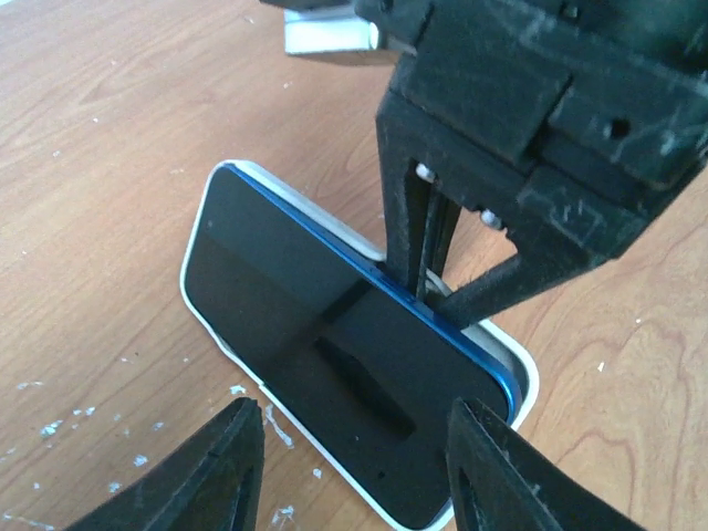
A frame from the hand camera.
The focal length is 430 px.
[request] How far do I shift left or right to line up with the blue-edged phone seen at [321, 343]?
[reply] 0.5 in left, approximately.
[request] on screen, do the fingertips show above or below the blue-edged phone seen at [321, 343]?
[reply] In the photo, the fingertips are below the blue-edged phone seen at [321, 343].
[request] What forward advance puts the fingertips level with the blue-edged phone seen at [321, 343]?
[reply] About 2.3 in along the axis.
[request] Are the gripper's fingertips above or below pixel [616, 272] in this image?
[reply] The gripper's fingertips appear below pixel [616, 272] in the image.
